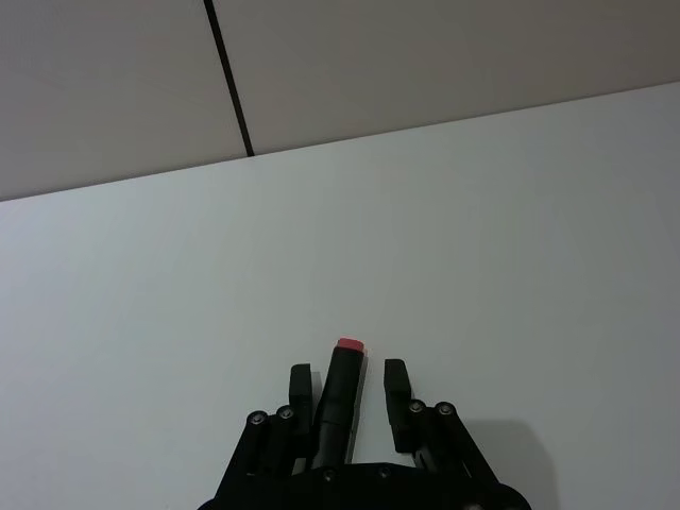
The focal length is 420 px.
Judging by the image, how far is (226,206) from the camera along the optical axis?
0.237 metres

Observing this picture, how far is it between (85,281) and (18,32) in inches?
5.02

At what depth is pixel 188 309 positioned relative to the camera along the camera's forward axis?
0.205 metres

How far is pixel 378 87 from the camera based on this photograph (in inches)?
10.41

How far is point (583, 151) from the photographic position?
0.243 m

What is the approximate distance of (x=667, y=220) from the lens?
0.221 m

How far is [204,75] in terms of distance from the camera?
0.790 ft

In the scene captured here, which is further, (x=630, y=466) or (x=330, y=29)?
(x=330, y=29)

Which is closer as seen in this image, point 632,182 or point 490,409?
point 490,409

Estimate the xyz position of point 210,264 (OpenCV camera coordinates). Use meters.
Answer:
(-0.065, 0.004, 0.216)

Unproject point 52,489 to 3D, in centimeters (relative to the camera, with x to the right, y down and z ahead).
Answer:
(-11.9, 9.8, 17.3)

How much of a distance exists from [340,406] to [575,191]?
0.175 meters

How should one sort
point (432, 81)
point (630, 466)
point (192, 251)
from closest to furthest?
point (630, 466)
point (192, 251)
point (432, 81)

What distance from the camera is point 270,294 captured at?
208 millimetres

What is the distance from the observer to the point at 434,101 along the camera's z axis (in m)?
0.279

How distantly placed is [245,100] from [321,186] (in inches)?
2.97

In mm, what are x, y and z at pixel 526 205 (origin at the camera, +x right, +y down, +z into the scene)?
(103, -27, 227)

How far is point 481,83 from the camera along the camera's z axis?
0.272 meters

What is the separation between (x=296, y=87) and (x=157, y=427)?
0.201m

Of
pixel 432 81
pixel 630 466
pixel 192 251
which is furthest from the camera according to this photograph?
pixel 432 81

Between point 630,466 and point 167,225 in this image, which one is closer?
point 630,466

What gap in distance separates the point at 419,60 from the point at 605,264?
15.6cm

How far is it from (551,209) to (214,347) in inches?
7.46
